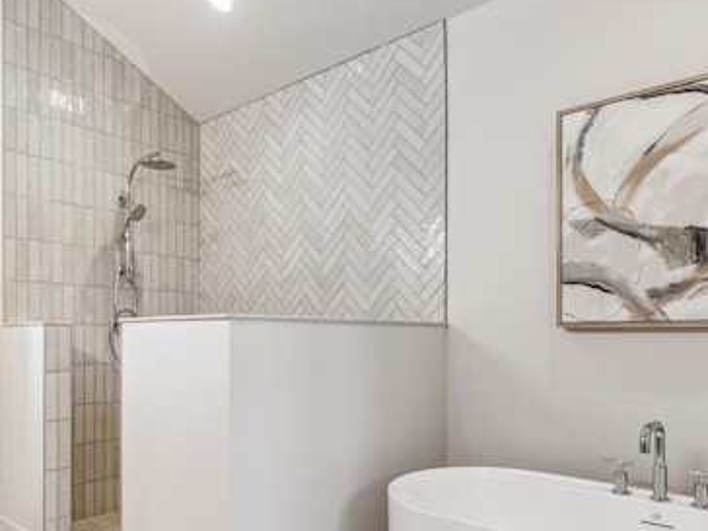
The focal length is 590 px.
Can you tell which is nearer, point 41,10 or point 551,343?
point 551,343

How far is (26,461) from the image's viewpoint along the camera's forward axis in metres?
2.96

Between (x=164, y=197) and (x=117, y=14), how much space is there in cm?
111

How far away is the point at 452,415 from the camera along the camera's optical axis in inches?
109

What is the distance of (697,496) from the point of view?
6.14ft

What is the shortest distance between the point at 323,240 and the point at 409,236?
59 cm

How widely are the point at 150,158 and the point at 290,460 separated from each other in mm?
2402

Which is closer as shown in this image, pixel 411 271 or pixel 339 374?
pixel 339 374

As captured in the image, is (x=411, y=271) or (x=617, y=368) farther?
(x=411, y=271)

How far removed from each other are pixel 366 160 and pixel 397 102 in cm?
33

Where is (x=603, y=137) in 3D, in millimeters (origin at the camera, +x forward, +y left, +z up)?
(2350, -965, 486)

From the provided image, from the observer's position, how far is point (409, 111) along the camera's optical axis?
3.05 m

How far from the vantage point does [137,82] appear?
3954 mm

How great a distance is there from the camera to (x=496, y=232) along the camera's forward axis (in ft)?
8.79

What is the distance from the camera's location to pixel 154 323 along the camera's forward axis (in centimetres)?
219

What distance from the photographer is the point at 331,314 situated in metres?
3.33

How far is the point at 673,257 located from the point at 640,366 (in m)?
0.43

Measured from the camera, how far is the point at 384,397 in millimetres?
2445

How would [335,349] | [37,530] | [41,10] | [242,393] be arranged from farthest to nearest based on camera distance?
1. [41,10]
2. [37,530]
3. [335,349]
4. [242,393]

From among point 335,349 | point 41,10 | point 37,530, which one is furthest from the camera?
point 41,10

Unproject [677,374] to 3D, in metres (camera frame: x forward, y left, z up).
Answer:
(2.15, -1.19, -0.41)

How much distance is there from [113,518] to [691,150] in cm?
355

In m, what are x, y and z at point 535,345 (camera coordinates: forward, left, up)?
(2.51, -0.78, -0.35)
